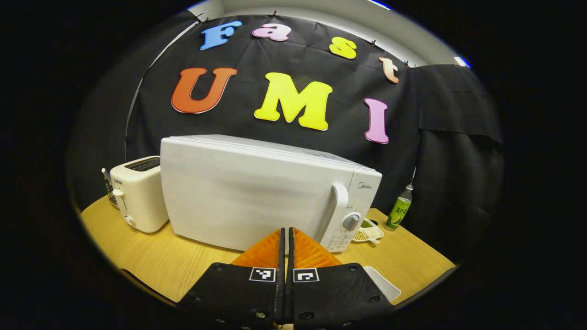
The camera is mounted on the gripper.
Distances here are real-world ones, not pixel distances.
Length of the straight line joining point x=408, y=185 and point x=276, y=153? Answer in a sentence.

Measured in 3D, the distance from point x=408, y=185 to point x=276, y=153 is 476 mm.

Straight-line distance, point x=412, y=122 to point x=372, y=101? Answer in a sentence.

Going straight from point x=412, y=122 to point x=372, y=101 covers 381 mm.

Okay, point x=205, y=232 versus point x=266, y=139: which one's closer to the camera? Answer in a sentence.

Between point x=266, y=139 and point x=205, y=232, the nearer to the camera turns out to be point x=205, y=232.

Work out how far point x=276, y=153 is from the camera's viewpoint. Answer in a sentence.

The depth at point x=276, y=153 is 203 mm.

What's the depth to point x=408, y=185? Answer in a sentence.

Relative to the camera, point x=408, y=185 sits at a depth of 389 mm.

What is the direct line distance between point x=205, y=232 and point x=198, y=156? Answer in a sentence.

The segment joining point x=205, y=232 and point x=198, y=156 has a length of 162 mm.

camera to point x=198, y=156 distance pls
Answer in a sentence.

In this image, the depth of point x=198, y=156 is roughly 176 mm.

How far into the scene is point x=372, y=101, counting from the camera? Answer in a sentence.

From the lens, point x=372, y=101 is about 638 mm away.

